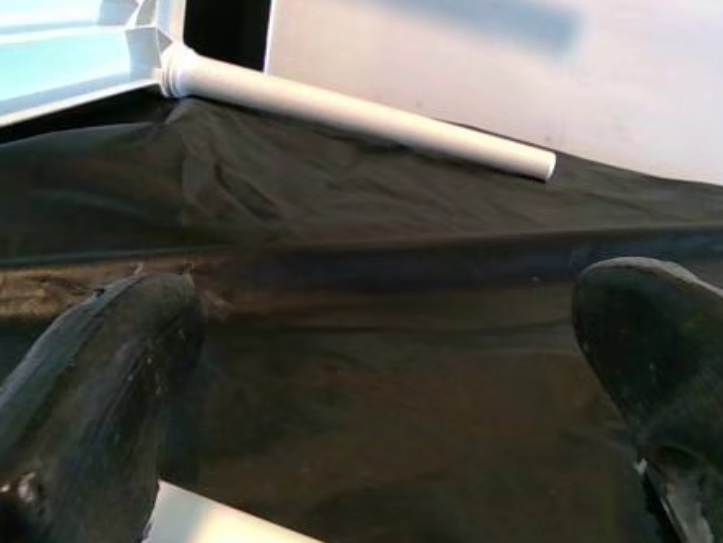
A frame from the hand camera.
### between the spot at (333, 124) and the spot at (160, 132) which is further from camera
The spot at (333, 124).

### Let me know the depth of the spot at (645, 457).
8.7 cm.

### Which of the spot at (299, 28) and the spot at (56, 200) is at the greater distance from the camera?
The spot at (299, 28).

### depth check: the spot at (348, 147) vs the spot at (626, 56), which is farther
The spot at (626, 56).

